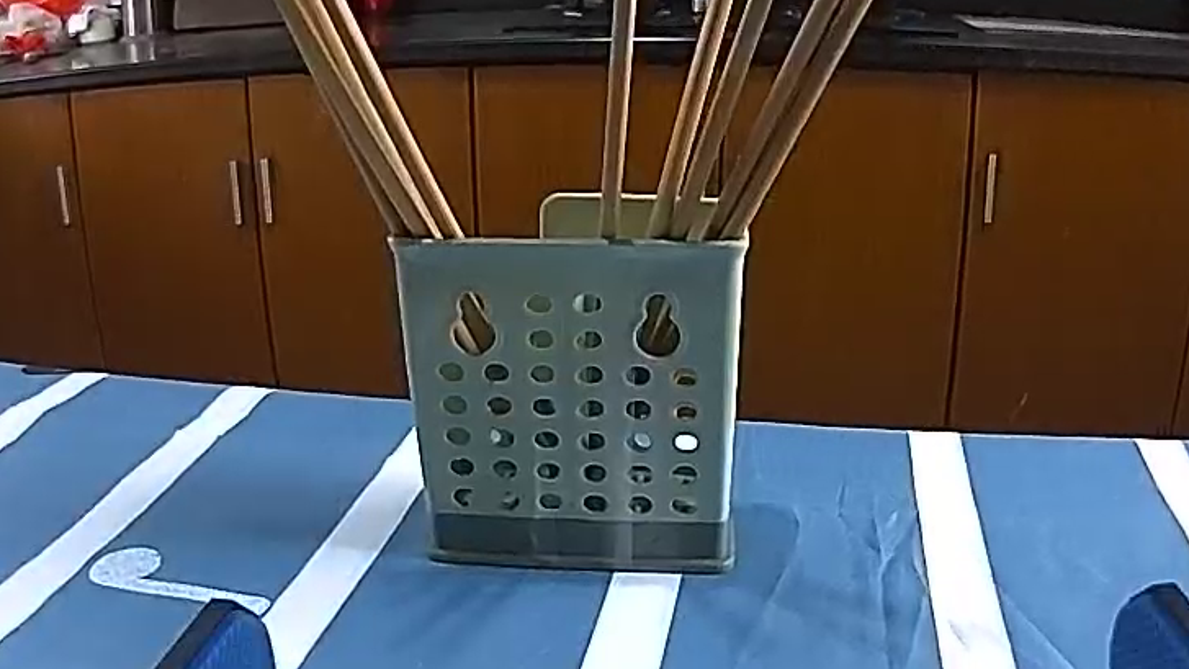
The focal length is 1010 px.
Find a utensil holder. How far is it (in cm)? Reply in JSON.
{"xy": [574, 360], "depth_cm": 38.5}
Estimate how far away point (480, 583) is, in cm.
40.6
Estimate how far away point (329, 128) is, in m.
1.520
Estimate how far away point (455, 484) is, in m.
0.408
